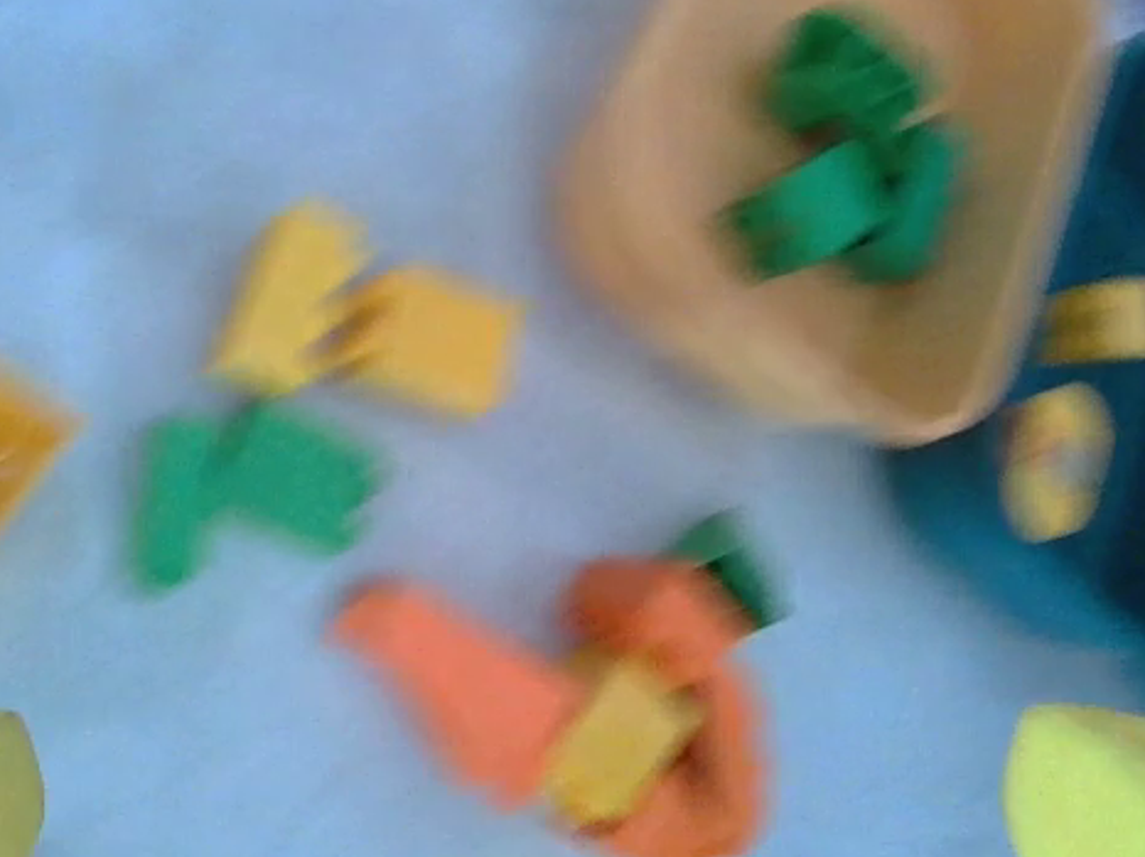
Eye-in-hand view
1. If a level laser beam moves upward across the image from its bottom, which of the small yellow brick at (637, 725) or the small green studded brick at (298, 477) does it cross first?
the small yellow brick
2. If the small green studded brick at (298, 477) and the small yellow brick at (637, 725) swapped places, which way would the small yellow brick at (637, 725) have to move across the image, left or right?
left
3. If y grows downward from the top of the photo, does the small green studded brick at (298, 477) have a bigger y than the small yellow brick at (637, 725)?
no
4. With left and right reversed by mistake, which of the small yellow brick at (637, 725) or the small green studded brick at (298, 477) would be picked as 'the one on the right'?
the small green studded brick
